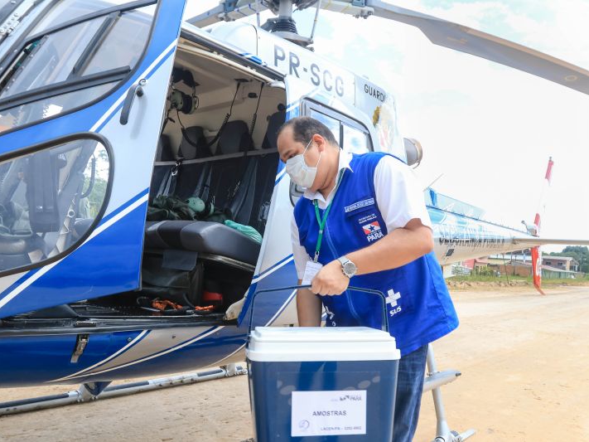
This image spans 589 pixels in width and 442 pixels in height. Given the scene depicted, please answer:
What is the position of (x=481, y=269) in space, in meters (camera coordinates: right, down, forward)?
(9.19, 2.40, 27.84)

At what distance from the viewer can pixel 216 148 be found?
15.1 feet

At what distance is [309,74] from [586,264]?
62.4 metres

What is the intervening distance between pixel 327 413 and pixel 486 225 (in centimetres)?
630

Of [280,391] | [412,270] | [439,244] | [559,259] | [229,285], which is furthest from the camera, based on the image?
[559,259]

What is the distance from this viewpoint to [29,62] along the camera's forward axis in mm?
2254

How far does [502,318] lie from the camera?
1146cm

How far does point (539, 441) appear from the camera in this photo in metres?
3.92

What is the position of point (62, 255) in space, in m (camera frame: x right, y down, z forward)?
(-0.83, 0.12, 2.01)

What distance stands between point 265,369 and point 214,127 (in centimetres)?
341

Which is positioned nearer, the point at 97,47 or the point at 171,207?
the point at 97,47

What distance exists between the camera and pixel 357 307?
6.74 feet

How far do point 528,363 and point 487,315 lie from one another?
17.6ft

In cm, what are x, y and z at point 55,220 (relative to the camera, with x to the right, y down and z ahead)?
(-86, 0, 203)

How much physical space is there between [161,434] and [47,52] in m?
2.58

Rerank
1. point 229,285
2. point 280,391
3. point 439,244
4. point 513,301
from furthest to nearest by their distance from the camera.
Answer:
point 513,301 > point 439,244 > point 229,285 > point 280,391

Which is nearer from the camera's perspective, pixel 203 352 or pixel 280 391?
pixel 280 391

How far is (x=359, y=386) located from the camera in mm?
1556

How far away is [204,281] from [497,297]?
1652 centimetres

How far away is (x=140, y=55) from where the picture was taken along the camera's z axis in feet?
7.50

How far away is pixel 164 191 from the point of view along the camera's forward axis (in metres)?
4.83

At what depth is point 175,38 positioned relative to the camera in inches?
93.4

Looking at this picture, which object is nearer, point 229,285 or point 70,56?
point 70,56
